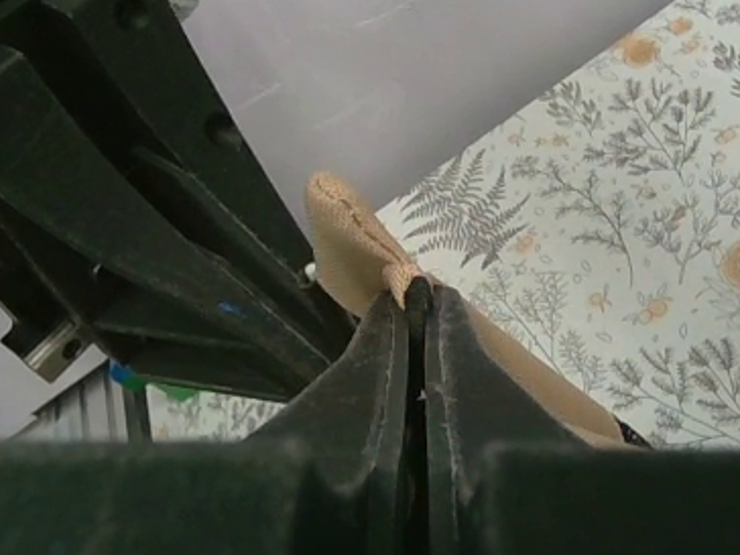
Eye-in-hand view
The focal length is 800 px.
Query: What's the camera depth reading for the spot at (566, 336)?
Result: 53 centimetres
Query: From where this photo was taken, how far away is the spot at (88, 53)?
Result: 17 centimetres
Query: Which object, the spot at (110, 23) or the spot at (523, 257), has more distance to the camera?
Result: the spot at (523, 257)
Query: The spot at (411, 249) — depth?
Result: 65 centimetres
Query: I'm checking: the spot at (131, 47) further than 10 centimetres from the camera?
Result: yep
